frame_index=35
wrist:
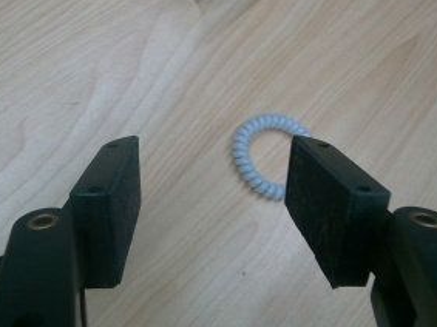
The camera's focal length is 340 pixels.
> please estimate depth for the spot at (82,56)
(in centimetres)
19.6
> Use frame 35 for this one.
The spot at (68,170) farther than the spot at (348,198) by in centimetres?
9.5
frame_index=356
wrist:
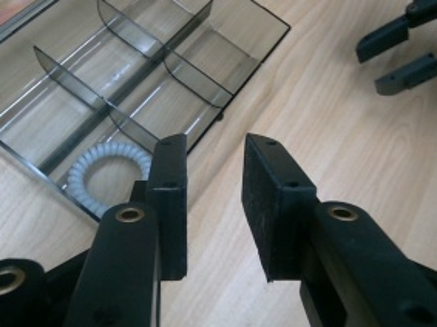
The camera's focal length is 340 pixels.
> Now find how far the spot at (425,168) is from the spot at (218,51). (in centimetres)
19.3
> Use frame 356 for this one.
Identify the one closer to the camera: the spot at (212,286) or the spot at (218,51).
spot at (212,286)
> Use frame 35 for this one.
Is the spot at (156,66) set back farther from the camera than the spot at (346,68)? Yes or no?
No
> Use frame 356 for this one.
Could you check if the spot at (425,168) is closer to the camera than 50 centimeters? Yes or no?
Yes
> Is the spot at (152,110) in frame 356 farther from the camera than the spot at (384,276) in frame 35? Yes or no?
Yes
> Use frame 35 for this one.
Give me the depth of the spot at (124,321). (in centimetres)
15.8
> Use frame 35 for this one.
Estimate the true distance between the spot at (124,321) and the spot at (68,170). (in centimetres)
8.2
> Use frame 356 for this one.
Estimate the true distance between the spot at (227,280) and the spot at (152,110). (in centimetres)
12.5
